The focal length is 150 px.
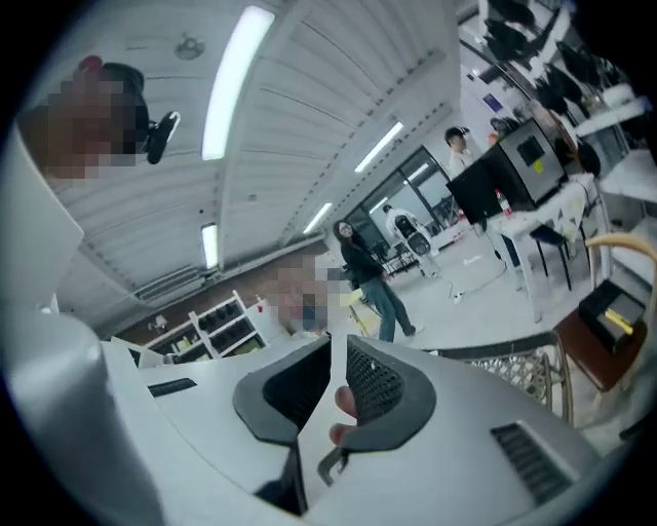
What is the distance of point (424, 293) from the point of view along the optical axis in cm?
240.0

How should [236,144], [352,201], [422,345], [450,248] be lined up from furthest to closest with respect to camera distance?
[352,201]
[450,248]
[422,345]
[236,144]

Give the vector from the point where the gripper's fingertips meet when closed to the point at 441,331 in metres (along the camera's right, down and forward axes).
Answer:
(1.151, 0.692, 1.273)

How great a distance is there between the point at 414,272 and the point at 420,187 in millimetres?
2326

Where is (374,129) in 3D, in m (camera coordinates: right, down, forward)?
(0.628, -2.107, 1.993)

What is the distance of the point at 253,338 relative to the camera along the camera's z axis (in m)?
2.871

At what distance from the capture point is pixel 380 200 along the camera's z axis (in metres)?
4.515

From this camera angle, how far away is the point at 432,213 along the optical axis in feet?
12.186

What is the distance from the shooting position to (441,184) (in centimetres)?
330.0

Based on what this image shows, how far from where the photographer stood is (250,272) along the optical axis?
3.930 m

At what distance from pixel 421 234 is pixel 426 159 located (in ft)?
8.443

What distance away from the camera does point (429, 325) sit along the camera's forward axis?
5.273 ft

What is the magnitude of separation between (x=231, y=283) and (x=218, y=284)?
33.9 centimetres

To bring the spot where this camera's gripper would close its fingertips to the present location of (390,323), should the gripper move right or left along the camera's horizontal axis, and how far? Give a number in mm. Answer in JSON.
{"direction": "right", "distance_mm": 590}

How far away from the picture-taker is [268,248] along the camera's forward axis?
440.2cm

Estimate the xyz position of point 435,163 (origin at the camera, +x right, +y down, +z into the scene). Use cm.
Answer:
(258.2, -250.7, 315.7)

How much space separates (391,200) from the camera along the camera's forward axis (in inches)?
169.51

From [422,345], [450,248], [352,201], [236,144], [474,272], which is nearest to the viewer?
[236,144]

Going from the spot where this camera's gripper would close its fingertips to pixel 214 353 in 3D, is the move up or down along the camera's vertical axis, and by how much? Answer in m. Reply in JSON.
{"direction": "down", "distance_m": 1.631}

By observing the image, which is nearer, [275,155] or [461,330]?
[461,330]

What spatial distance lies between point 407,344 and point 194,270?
12.662 ft

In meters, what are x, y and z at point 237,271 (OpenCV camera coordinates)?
(-2.465, 0.255, 3.543)

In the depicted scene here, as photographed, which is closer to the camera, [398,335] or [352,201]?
[398,335]

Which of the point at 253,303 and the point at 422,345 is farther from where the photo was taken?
the point at 253,303

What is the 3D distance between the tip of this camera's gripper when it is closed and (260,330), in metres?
3.529

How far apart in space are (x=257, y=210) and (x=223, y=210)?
92.4 centimetres

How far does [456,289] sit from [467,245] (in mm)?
1526
